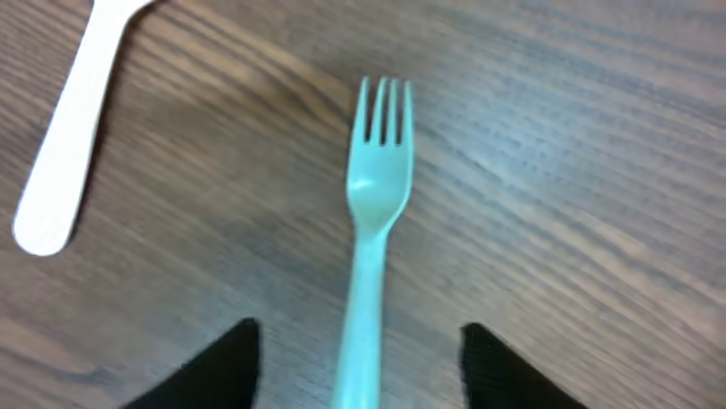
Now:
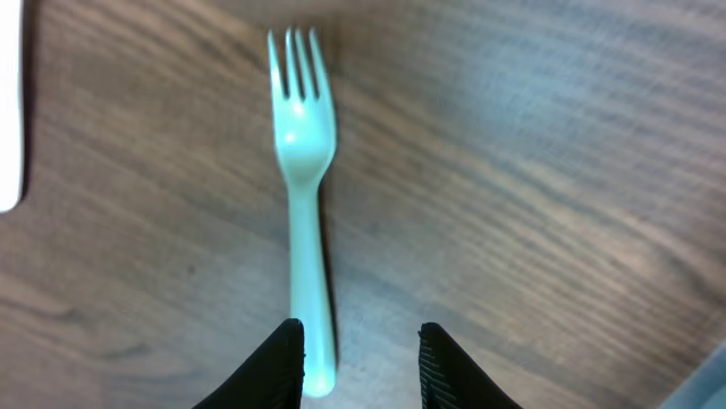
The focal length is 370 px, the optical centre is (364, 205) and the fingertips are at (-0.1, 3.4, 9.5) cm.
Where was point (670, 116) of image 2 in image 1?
out of view
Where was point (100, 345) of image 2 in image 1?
out of view
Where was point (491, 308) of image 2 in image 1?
[564, 374]
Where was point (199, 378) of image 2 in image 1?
out of view
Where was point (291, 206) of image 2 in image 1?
[357, 247]
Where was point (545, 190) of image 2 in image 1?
[619, 253]
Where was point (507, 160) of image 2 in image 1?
[583, 223]
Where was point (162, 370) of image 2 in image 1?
out of view
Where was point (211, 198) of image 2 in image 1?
[278, 250]
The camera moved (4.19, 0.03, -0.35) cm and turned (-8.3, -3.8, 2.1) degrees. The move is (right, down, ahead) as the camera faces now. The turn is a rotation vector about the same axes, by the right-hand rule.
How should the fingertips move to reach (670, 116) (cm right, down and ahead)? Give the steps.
In image 1: out of view, so can't triangulate
Depth by eye ~ 13.6 cm
Right of the camera ~ 11.4 cm
Down from the camera ~ -3.3 cm
Offset = (right, down, depth) - fingertips = (11.4, -3.3, 13.6) - (-0.1, 3.4, 9.5) = (11.5, -6.7, 4.1) cm
Is that point where the fingertips would close? no
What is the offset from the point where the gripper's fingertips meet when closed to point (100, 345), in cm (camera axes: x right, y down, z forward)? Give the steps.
In image 1: out of view, so can't triangulate
Depth by eye ~ 18.9 cm
Right of the camera ~ -13.7 cm
Down from the camera ~ 7.3 cm
Offset = (right, down, depth) - fingertips = (-13.7, 7.3, 18.9) - (-0.1, 3.4, 9.5) = (-13.6, 3.9, 9.4) cm
Is that point where the fingertips would close? no
